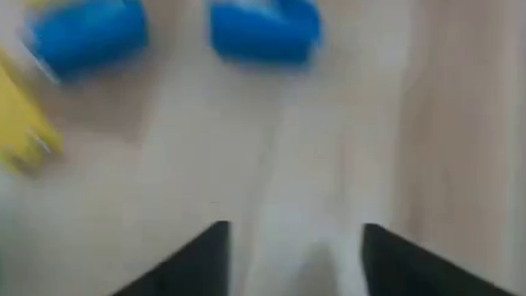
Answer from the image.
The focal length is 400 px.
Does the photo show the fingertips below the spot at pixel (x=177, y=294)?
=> No.
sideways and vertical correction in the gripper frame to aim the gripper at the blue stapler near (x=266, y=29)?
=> 0.9 cm left and 5.3 cm up.
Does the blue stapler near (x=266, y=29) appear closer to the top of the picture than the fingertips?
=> Yes.
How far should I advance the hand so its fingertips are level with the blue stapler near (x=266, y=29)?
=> 4.6 cm.
